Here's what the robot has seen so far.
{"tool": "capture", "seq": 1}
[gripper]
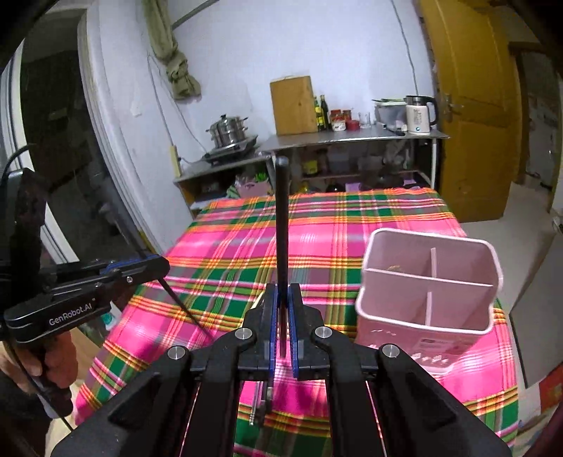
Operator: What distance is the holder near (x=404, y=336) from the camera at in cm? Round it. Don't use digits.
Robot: seventeen centimetres
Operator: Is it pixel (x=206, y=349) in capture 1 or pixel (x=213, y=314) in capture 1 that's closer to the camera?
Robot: pixel (x=206, y=349) in capture 1
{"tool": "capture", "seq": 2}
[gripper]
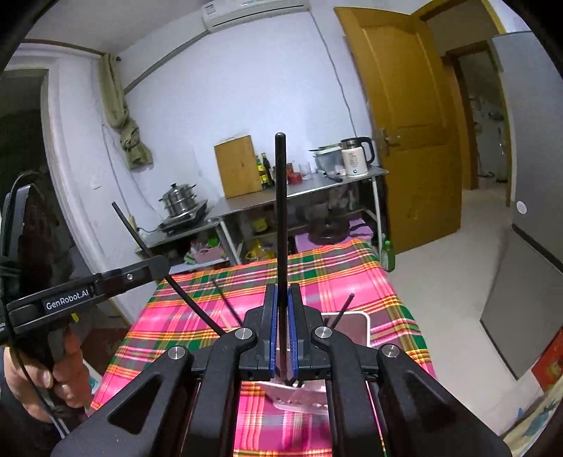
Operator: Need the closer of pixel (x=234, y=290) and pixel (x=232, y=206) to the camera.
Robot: pixel (x=234, y=290)
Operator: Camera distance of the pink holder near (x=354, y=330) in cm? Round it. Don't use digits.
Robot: twenty-five centimetres
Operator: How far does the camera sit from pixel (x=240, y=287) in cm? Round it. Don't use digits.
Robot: sixty centimetres
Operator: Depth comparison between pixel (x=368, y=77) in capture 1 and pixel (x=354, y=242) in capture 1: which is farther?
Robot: pixel (x=368, y=77) in capture 1
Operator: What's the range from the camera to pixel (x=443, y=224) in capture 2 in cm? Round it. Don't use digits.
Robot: one hundred forty-seven centimetres
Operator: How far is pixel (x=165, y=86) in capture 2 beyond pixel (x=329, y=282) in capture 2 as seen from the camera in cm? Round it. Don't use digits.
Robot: seventy-nine centimetres
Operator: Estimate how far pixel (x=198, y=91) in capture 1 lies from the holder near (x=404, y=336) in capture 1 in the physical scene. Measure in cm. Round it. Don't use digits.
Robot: one hundred ninety-two centimetres
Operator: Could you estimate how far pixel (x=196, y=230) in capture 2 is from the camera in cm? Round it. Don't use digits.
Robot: one hundred thirty-one centimetres
